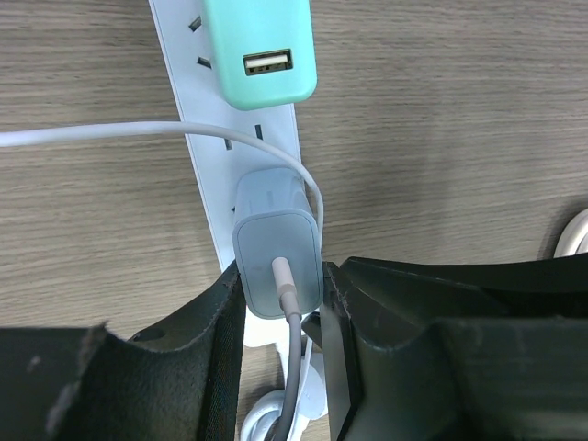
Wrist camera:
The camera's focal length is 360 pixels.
**Which has more distance from the camera: pixel (473, 261) or pixel (225, 44)?**
pixel (473, 261)

**Tell me if pixel (446, 297) is nearer to the camera than 200 mm. (yes/no)**
Yes.

**What distance separates pixel (573, 218) from the camera? In millimetres, please. Just the number.**
254

**Which is at a greater distance from the camera, pixel (522, 219) or pixel (345, 232)?**
pixel (522, 219)

